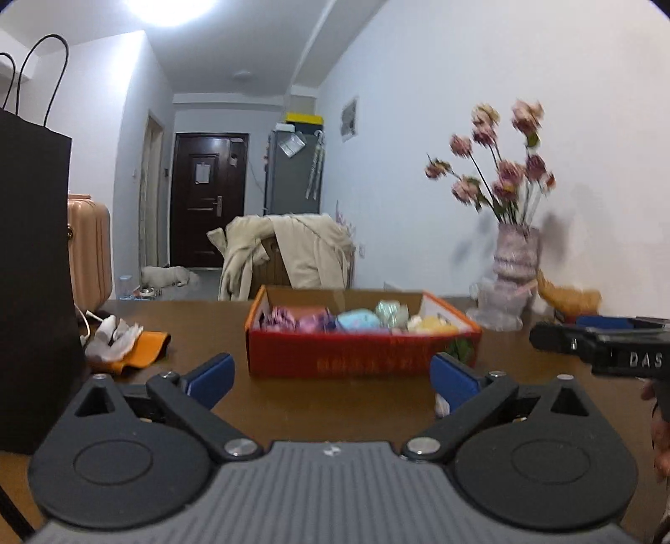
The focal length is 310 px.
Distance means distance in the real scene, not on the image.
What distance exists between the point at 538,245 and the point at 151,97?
3838 millimetres

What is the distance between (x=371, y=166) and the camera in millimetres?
1962

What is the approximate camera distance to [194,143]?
411.4cm

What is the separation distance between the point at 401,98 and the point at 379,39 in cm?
72.1

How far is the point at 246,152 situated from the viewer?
4.406 meters

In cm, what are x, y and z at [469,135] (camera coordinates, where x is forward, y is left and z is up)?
(104.9, -52.2, 56.0)

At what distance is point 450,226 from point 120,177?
2.763 m

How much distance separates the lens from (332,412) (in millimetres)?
333

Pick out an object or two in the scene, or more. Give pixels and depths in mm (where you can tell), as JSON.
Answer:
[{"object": "brown wooden table", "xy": [327, 402], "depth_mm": 352}, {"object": "red cardboard box", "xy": [363, 354], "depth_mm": 396}, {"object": "black paper bag", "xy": [36, 272]}]

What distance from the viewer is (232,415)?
30.8cm

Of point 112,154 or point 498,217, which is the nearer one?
point 498,217

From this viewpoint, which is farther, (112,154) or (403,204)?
(112,154)

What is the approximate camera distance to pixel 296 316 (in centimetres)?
54.7

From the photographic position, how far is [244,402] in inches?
13.20

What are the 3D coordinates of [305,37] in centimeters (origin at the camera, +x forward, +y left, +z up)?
(241.8, 30.3, 240.7)

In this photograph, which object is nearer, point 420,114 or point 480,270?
point 480,270

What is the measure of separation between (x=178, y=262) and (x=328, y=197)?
110.95 inches

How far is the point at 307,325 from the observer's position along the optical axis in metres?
0.464
